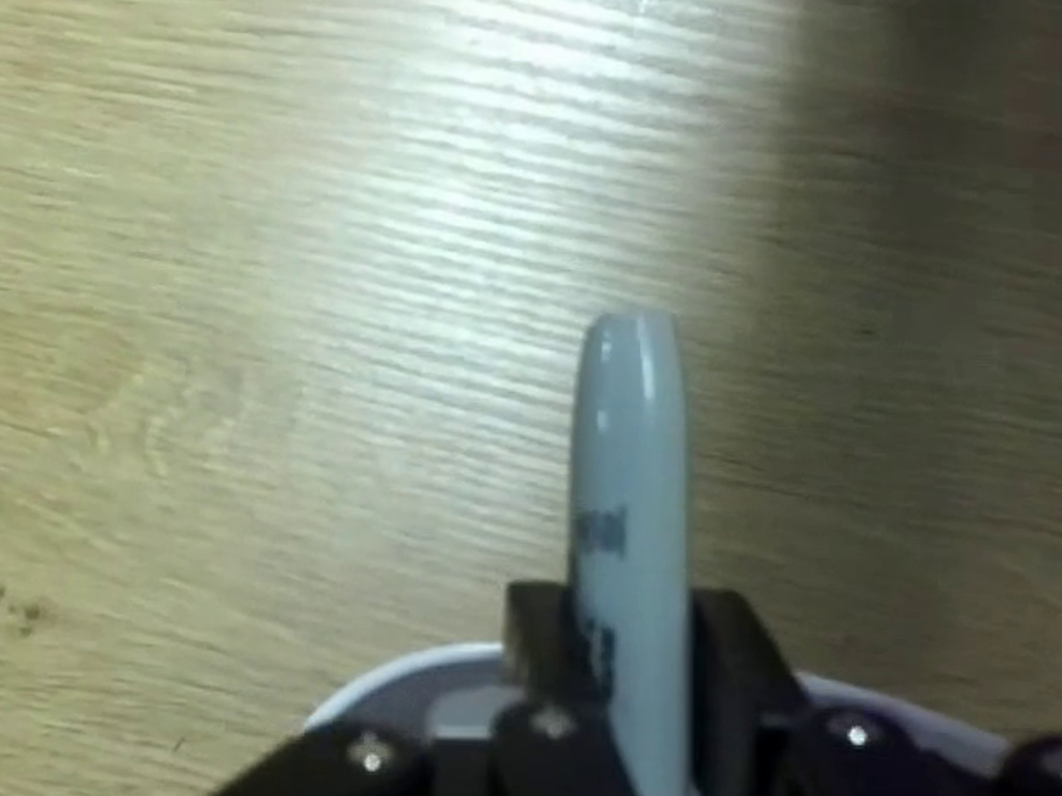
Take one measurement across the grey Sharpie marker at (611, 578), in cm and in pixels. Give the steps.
True span: about 1.4 cm
Endpoints: (569, 579), (686, 577)
Span in the image = sqrt((686 - 569)^2 + (579 - 577)^2) = 117 px
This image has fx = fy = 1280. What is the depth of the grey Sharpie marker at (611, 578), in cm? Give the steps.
Distance from the camera = focal length * true span / span in the image = 1280 * 1.4 / 117 = 15.3 cm
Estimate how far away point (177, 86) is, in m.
0.327
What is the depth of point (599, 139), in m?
0.321
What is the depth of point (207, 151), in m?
0.325
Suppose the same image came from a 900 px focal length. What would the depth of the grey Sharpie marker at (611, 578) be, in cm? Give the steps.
Distance from the camera = focal length * true span / span in the image = 900 * 1.4 / 117 = 10.8 cm
